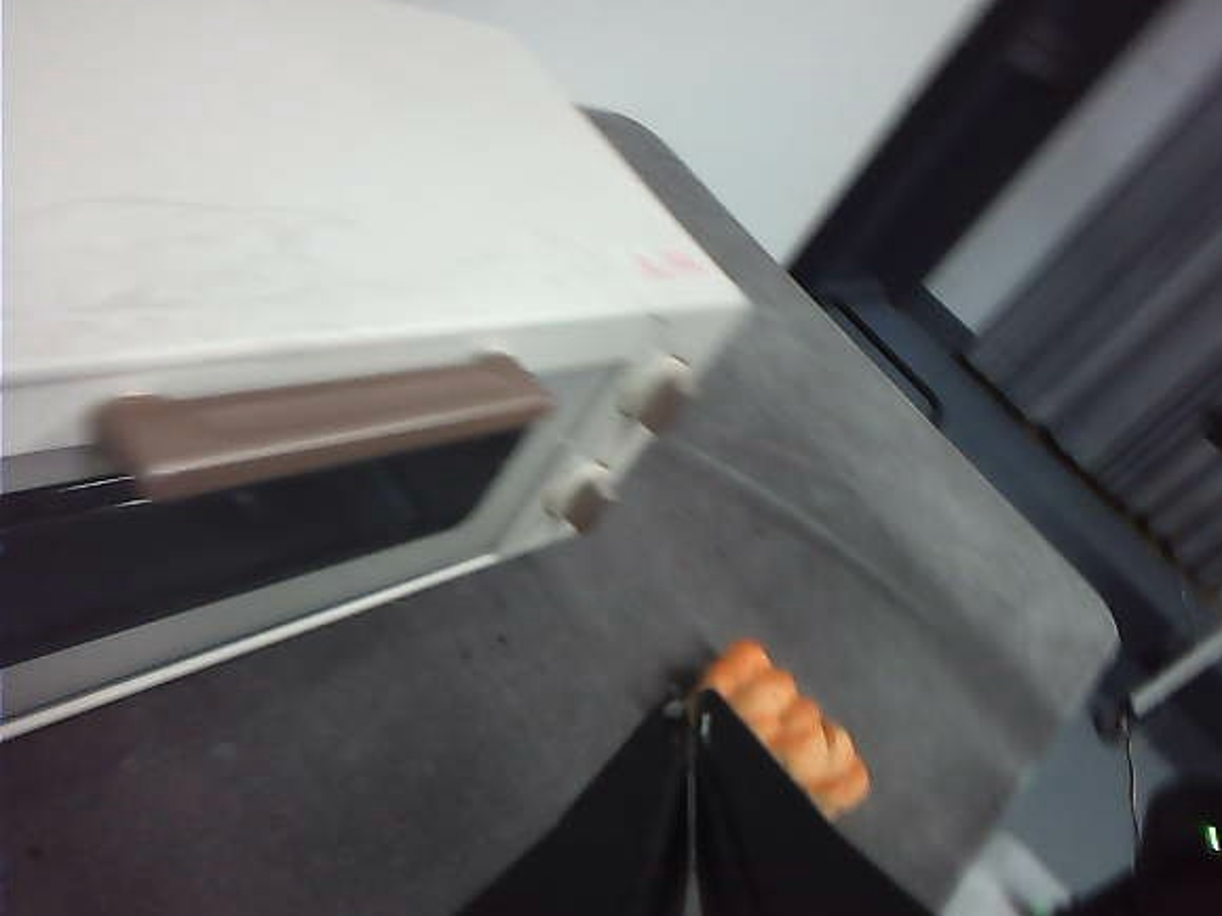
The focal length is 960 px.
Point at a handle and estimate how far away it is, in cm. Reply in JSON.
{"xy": [184, 446], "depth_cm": 23.1}
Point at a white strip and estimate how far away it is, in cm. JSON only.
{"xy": [214, 657], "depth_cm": 37.5}
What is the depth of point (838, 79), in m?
1.385
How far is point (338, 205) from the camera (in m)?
0.311
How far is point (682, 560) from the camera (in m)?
0.623
